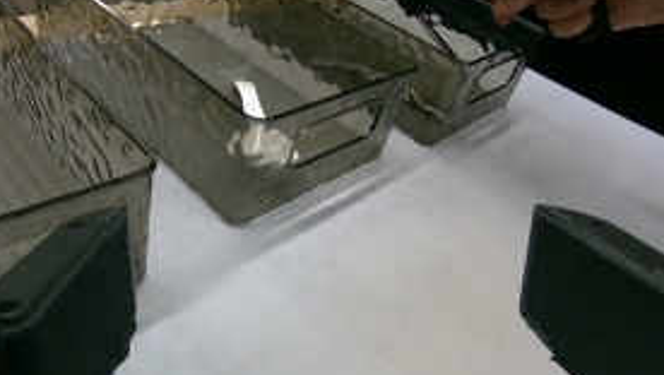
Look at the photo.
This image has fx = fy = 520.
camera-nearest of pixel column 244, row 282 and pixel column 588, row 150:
Pixel column 244, row 282
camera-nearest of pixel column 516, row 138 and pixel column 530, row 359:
Pixel column 530, row 359
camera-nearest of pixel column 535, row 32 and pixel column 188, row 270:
Pixel column 188, row 270
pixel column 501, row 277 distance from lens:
335 millimetres
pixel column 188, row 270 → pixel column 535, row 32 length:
383 millimetres
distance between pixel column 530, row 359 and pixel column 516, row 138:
245 millimetres
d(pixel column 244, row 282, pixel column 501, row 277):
164 millimetres
